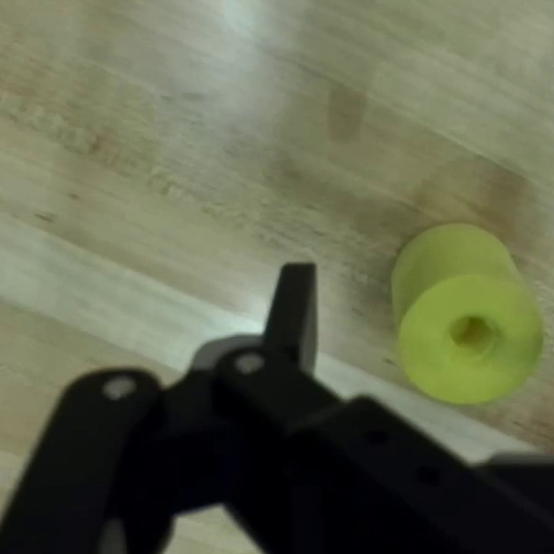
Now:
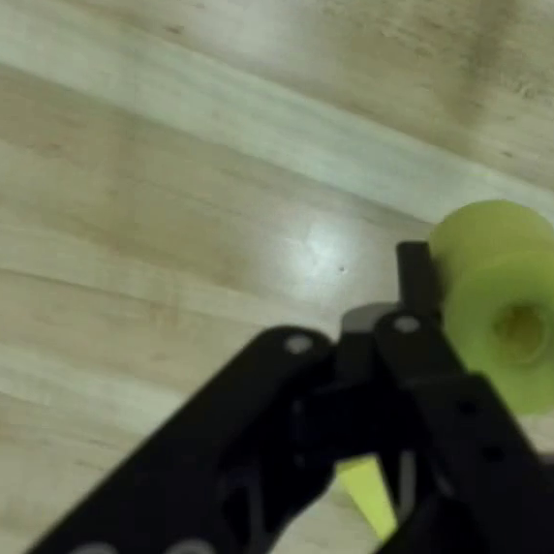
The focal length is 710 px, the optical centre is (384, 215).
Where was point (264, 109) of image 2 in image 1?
[136, 301]
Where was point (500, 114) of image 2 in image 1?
[382, 321]
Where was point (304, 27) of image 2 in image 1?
[182, 224]
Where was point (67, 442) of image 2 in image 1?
out of view
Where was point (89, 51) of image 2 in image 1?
out of view
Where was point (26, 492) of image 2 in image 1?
out of view
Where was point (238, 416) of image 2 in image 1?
on the gripper
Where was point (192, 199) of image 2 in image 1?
[52, 385]
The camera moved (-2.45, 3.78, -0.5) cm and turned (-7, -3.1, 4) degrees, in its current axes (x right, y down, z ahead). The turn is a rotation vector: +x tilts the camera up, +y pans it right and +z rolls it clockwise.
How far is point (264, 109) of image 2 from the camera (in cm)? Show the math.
Match in image 1: (136, 301)
Lens distortion: small
Corrected for the turn = (136, 301) rotated by (7, 3.1, -4) degrees = (184, 228)
Shift in y = 228 - 109 = 119 px
Pixels from centre = 228 - 215 = 13 px
Depth = (focal length × move down - pixels from centre × move ahead) / shift = (710 × 3.78 - 13 × (-0.5)) / 119 = (2683.8 - (-6.5)) / 119 = 2690.3 / 119 = 22.6 cm
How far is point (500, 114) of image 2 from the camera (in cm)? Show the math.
Match in image 1: (382, 321)
Lens distortion: small
Corrected for the turn = (382, 321) rotated by (7, 3.1, -4) degrees = (425, 232)
Shift in y = 232 - 114 = 118 px
Pixels from centre = 232 - 215 = 17 px
Depth = (focal length × move down - pixels from centre × move ahead) / shift = (710 × 3.78 - 17 × (-0.5)) / 118 = (2683.8 - (-8.5)) / 118 = 2692.3 / 118 = 22.8 cm
